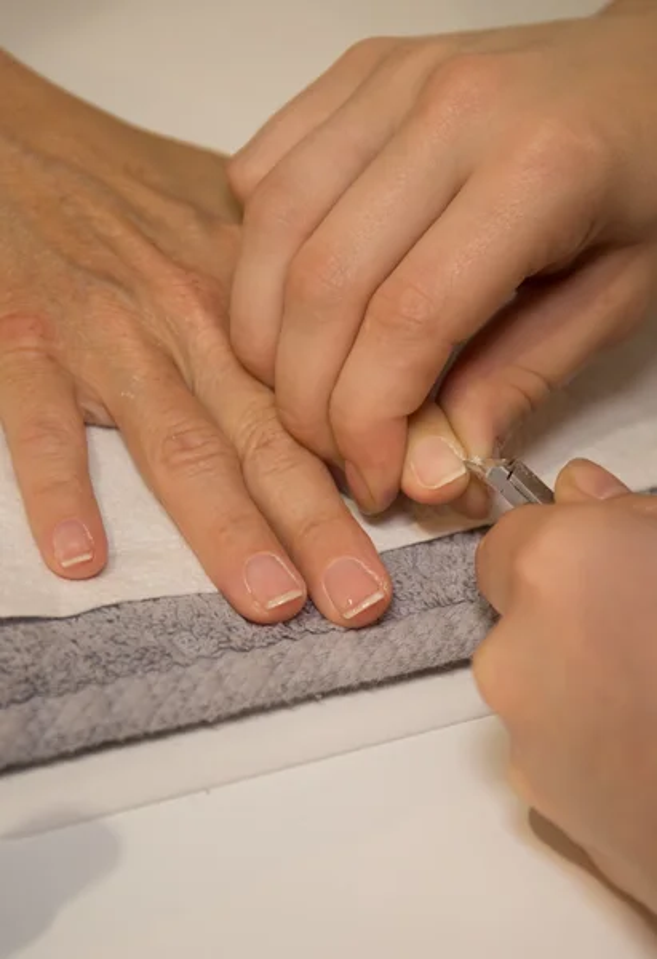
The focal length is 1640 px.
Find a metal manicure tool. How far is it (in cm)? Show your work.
Pixel: (512, 481)
Opposite edges: (467, 461), (553, 501)
Size in the image = √((553 - 467)² + (501 - 461)²) = 95 px
Physical size ≈ 2.5 cm
Depth = focal length × physical size / size in the image = 1640 × 2.5 / 95 = 43.2 cm
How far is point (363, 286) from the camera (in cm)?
43.6
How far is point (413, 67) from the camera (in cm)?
46.4
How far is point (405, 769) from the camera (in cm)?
41.2
